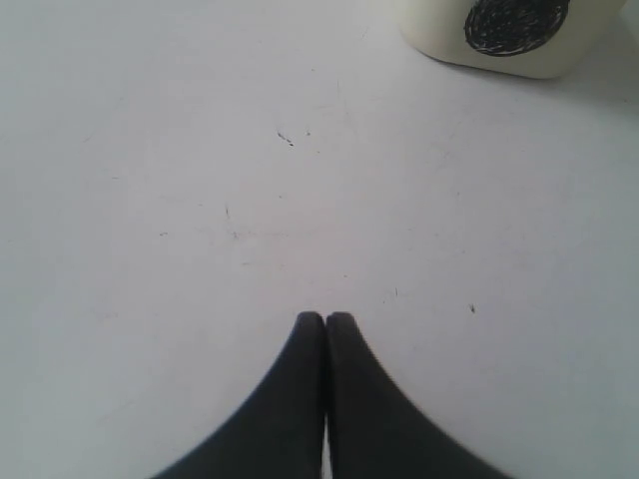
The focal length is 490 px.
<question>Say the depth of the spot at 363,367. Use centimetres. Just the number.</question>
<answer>8.7</answer>
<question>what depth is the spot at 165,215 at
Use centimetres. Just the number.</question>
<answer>28.3</answer>
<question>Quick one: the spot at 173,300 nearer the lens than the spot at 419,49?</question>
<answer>Yes.</answer>
